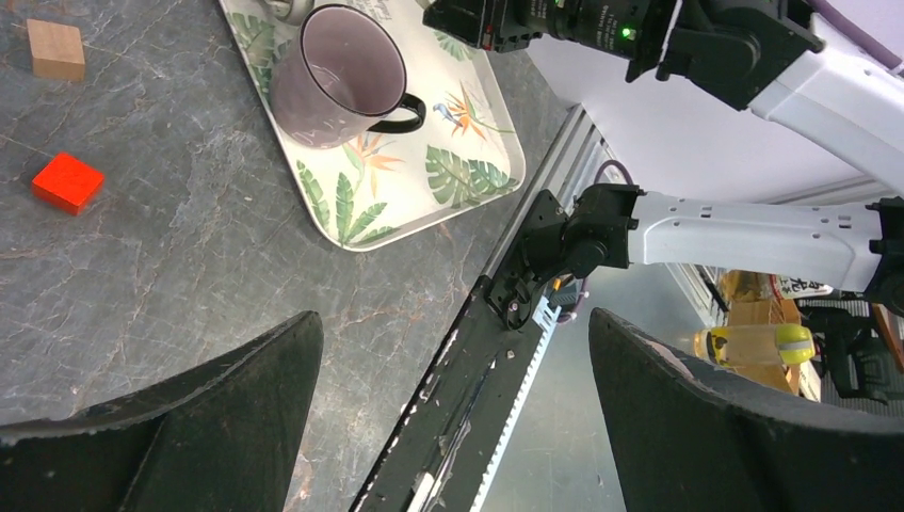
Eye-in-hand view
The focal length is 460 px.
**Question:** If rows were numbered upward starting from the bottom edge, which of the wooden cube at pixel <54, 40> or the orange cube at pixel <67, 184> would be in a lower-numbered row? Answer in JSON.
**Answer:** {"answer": "the orange cube"}

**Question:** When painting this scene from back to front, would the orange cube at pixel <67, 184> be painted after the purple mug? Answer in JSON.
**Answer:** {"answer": "yes"}

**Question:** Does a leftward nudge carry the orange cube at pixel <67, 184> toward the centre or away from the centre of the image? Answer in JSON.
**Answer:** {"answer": "away from the centre"}

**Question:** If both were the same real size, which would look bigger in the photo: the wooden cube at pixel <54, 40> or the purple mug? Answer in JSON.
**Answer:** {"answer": "the wooden cube"}

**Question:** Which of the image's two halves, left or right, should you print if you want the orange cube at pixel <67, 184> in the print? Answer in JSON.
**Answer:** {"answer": "left"}

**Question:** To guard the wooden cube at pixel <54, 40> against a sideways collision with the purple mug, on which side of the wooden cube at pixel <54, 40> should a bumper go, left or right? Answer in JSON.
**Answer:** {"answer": "right"}

